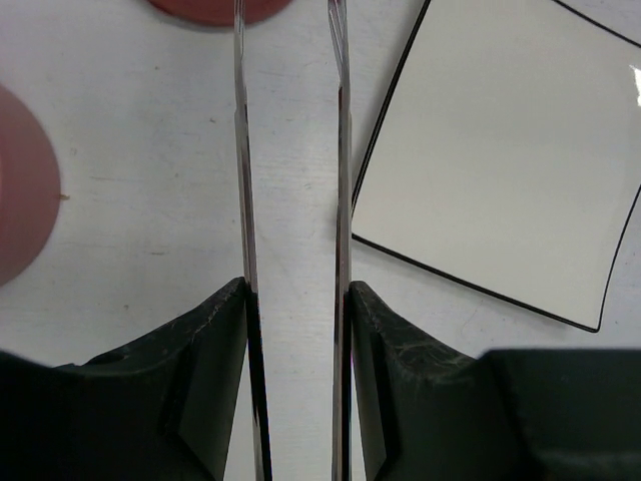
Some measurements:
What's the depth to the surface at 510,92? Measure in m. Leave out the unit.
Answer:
0.289
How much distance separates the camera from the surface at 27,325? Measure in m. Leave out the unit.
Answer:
0.249
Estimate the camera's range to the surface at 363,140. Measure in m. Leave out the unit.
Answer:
0.278
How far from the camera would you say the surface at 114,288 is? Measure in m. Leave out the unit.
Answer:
0.256
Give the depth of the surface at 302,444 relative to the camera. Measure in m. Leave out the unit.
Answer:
0.285
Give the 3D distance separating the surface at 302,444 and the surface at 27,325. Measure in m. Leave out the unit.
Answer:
0.202
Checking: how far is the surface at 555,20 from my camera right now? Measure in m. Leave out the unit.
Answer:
0.286
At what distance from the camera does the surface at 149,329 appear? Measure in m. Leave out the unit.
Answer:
0.262
